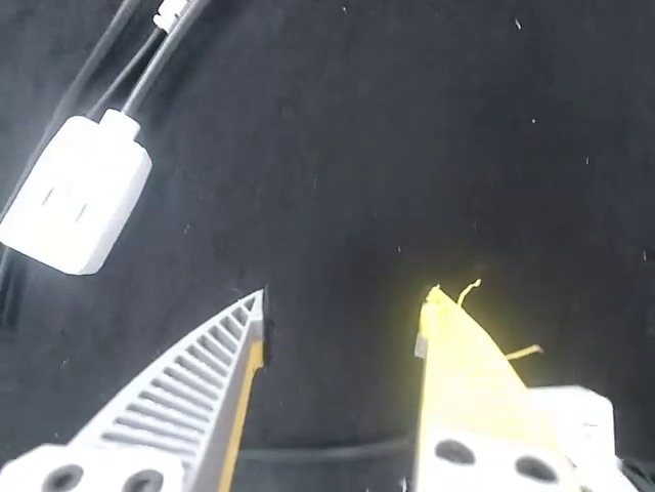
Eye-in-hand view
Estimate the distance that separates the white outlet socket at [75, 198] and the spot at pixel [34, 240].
About 2.0 centimetres.
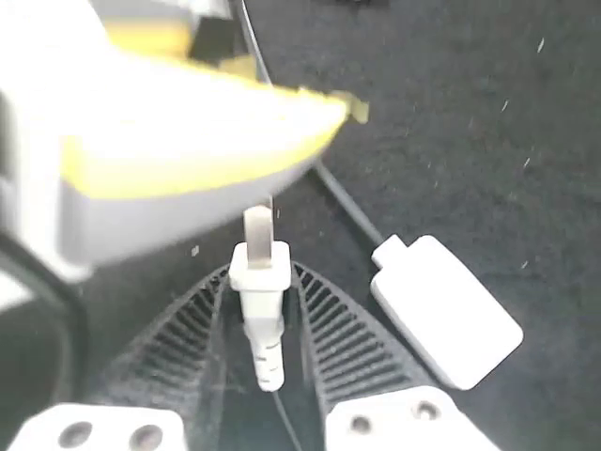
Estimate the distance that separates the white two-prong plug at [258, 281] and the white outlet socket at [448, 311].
About 7.4 centimetres.
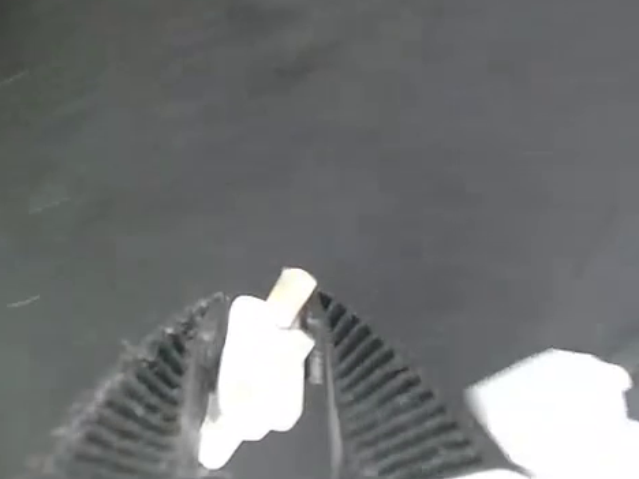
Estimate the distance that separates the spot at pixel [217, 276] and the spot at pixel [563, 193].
About 14.8 centimetres.
